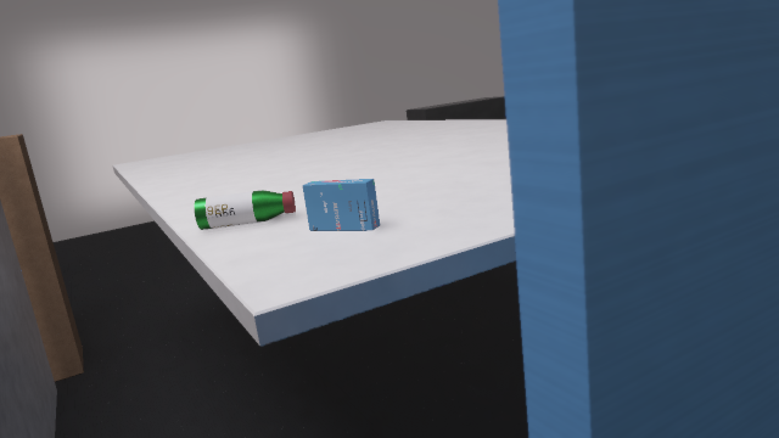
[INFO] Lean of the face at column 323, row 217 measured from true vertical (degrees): 0°
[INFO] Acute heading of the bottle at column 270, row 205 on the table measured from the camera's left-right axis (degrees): 5°
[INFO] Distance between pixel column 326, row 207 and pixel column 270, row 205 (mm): 120 mm
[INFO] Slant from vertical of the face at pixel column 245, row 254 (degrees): 90°
